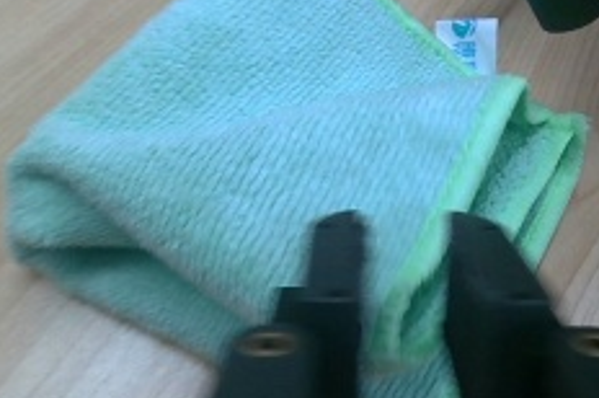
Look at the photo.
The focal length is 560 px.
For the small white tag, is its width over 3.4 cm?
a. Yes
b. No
b
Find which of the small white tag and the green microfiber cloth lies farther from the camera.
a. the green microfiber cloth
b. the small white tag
b
